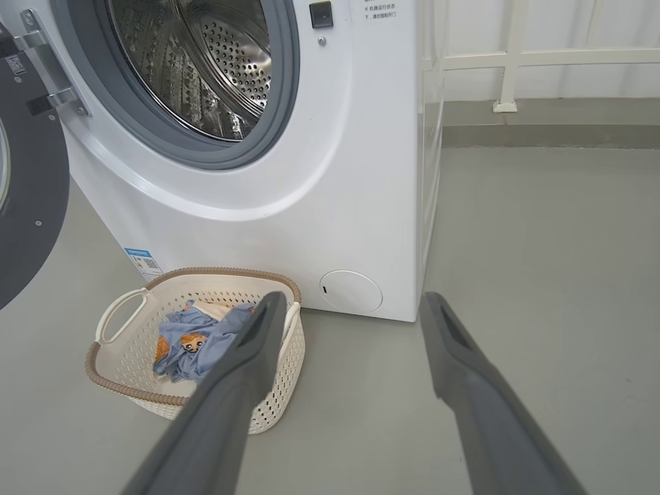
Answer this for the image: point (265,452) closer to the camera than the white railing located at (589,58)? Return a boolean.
True
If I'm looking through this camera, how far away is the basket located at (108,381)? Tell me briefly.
Somewhere near 44.0 cm.
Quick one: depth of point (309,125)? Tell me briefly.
About 40.3 cm.
